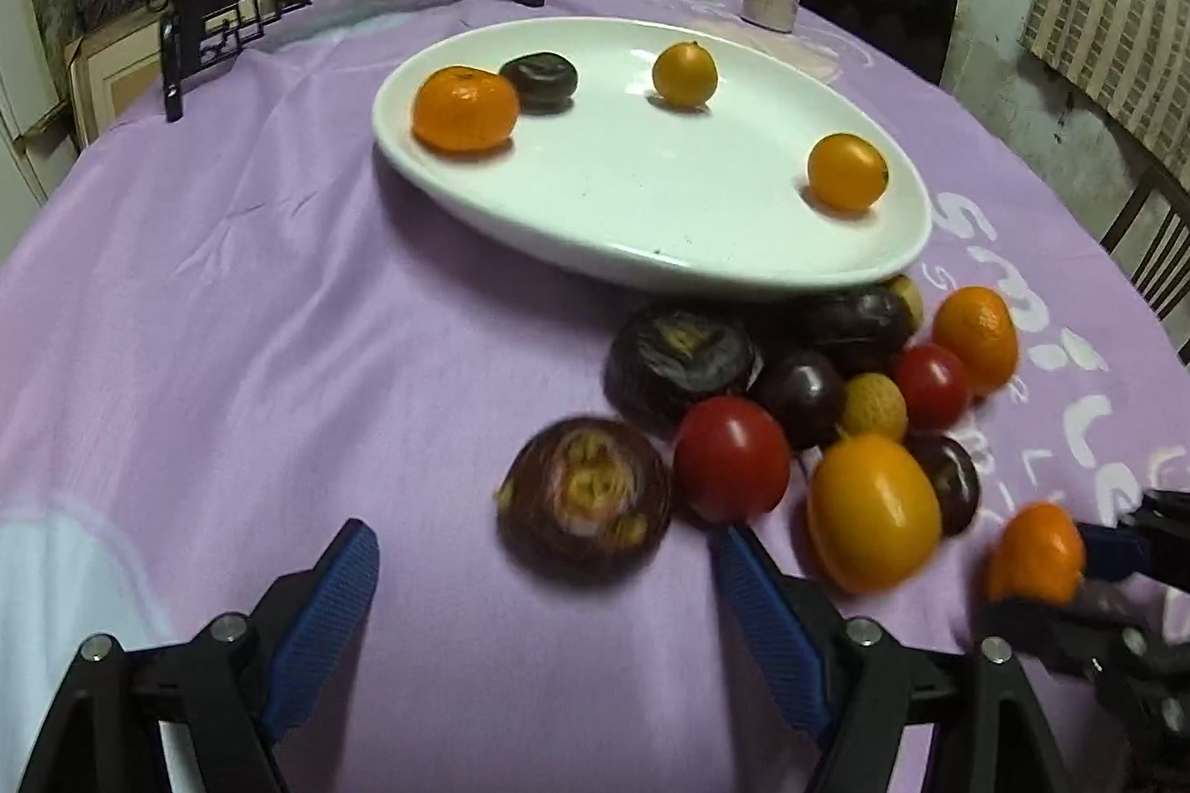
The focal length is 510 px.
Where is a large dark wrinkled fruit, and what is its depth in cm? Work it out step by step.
Location: (584, 497)
Endpoints: (499, 488), (670, 496)
Apparent size = sqrt((670 - 499)**2 + (496 - 488)**2) = 171 px
Physical size ~ 3.8 cm
Depth = focal length * physical size / apparent size = 510 * 3.8 / 171 = 11.3 cm
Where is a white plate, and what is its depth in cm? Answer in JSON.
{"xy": [621, 188], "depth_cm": 19.3}
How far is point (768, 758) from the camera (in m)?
0.09
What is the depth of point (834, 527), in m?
0.10
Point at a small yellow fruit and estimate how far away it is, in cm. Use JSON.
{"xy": [686, 68], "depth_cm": 21.9}
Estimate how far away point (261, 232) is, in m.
0.18
